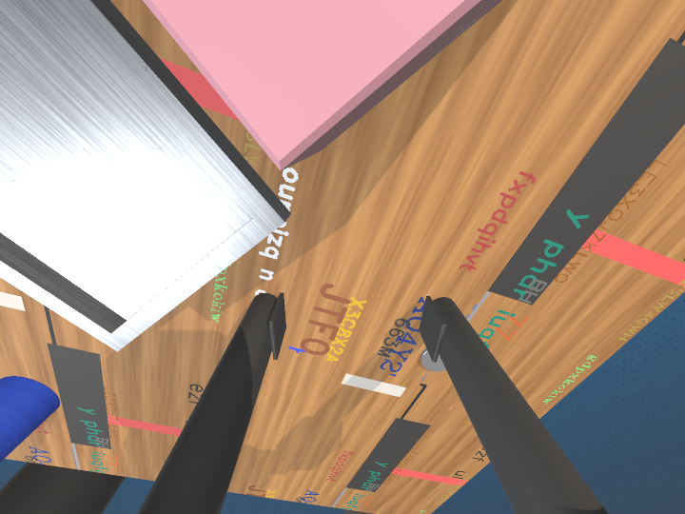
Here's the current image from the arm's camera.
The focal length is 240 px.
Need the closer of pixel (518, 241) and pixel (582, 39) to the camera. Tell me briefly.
That's pixel (582, 39).

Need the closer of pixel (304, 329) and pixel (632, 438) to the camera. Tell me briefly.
That's pixel (304, 329).

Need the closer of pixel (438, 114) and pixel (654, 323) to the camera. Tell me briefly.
That's pixel (438, 114).

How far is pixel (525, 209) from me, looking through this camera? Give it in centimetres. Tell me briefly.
Looks like 9.5 centimetres.

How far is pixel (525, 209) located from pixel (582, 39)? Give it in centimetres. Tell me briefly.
I'd say 5.2 centimetres.

